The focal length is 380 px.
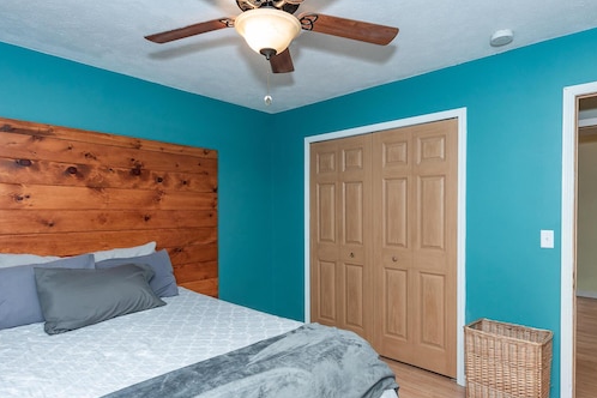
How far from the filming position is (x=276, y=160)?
4351mm

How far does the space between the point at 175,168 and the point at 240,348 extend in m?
2.01

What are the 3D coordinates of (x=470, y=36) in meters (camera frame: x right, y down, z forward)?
(1.11, -1.05, 2.50)

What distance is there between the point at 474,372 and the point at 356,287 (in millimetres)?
1281

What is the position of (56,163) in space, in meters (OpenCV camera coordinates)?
(-1.74, -0.25, 2.70)

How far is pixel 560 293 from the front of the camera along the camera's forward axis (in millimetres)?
2538

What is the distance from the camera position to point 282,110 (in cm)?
426

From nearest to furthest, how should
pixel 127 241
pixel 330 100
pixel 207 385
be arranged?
pixel 207 385 → pixel 127 241 → pixel 330 100

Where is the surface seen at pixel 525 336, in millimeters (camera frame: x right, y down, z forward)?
(1543, 934, 2659)

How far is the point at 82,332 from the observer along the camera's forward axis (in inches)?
80.7

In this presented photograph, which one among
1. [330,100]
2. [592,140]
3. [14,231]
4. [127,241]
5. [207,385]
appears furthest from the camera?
[592,140]

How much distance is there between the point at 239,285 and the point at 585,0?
3.46m

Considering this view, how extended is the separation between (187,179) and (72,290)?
151 cm

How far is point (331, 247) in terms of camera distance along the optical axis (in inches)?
152

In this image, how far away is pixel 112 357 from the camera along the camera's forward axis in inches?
67.9

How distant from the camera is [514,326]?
106 inches

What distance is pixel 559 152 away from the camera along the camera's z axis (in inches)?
99.9

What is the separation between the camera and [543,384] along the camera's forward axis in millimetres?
2393

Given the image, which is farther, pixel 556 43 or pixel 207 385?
pixel 556 43

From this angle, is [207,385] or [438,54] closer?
[207,385]

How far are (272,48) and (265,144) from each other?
277cm

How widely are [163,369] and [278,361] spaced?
49cm

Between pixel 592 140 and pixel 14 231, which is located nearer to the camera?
pixel 14 231
